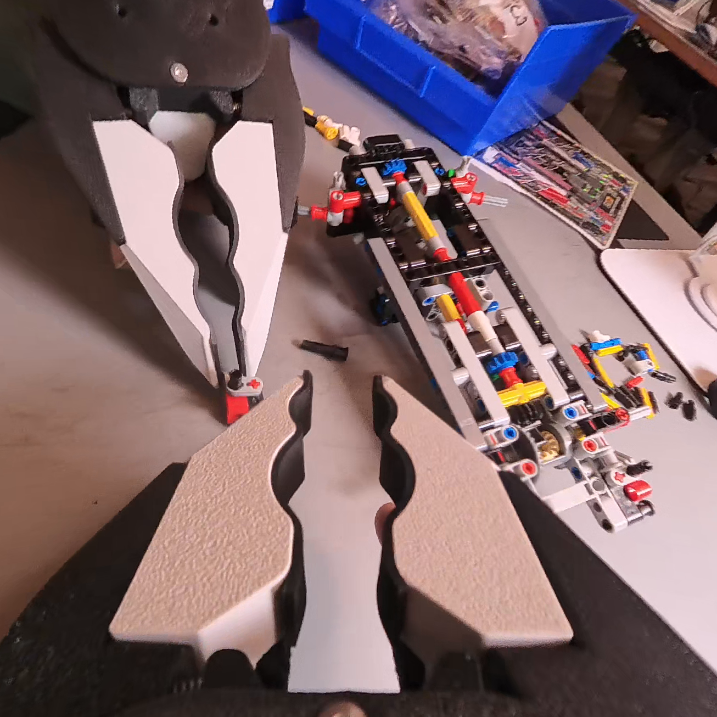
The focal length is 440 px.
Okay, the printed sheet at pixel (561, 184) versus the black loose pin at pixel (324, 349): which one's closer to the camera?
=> black loose pin
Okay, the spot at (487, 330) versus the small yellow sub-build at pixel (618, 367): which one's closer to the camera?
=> spot at (487, 330)
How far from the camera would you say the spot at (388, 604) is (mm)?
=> 72
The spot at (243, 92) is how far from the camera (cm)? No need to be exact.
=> 18
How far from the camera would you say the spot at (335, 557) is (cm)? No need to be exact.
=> 17
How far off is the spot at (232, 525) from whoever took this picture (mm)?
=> 76
